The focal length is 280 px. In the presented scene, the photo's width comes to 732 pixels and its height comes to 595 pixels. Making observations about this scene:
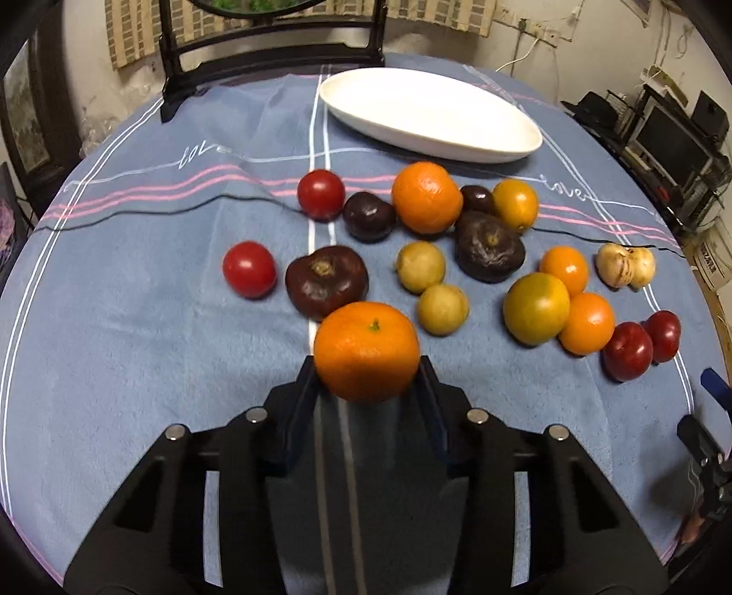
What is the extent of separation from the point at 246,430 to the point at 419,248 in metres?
0.116

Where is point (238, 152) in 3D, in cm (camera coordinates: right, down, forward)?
(-11.6, -12.5, 21.5)

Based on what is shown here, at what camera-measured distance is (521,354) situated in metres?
0.137

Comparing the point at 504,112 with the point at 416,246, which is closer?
the point at 416,246

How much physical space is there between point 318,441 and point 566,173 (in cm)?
36.2

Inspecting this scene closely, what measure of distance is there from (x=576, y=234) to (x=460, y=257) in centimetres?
14.1

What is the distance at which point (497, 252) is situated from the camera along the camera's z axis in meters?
0.151

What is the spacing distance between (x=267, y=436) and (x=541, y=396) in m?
0.133

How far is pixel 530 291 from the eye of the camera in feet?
0.409

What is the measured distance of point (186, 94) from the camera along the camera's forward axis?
316 mm

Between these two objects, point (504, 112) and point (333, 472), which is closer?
point (333, 472)

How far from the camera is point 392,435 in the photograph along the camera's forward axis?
0.111 meters

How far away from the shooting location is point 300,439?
0.077 m

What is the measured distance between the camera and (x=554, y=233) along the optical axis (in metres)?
0.192

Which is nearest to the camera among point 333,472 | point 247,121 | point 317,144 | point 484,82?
point 333,472

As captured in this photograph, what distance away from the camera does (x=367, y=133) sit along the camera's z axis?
21.4 cm

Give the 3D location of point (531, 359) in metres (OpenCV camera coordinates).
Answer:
(0.093, 0.038, 0.135)

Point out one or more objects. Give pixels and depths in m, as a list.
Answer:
- dark wrinkled fruit [326,280]: 0.132 m
- white oval plate [503,141]: 0.263 m
